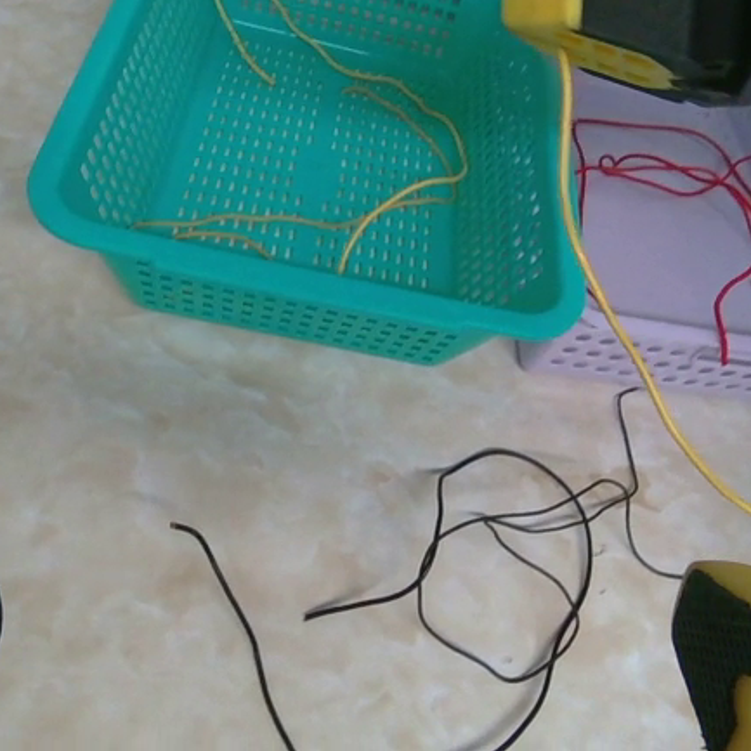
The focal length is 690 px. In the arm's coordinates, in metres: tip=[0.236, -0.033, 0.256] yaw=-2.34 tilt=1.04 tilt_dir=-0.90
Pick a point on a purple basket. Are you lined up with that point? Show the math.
Purple basket: pixel (689, 375)
Where the gripper would land if it went straight down: (210, 714)
Gap right in the picture ≈ 0.266 m
Gap up in the picture ≈ 0.185 m
Picture right, in the arm's axes = (cos(yaw), sin(yaw)) = (cos(-2.34), sin(-2.34)) = (-0.696, -0.718)
Picture up, in the arm's axes = (-sin(yaw), cos(yaw)) = (0.718, -0.696)
Move = gap right * picture right + gap up * picture up = 0.266 * (-0.696, -0.718) + 0.185 * (0.718, -0.696) = (-0.052, -0.320) m
New position = tip + move = (0.236, -0.033) + (-0.052, -0.320) = (0.184, -0.353) m
Length of the move = sqrt((-0.052)^2 + (-0.320)^2) = 0.324 m
Lined up (within 0.02 m)? 0.324 >= 0.02, so no
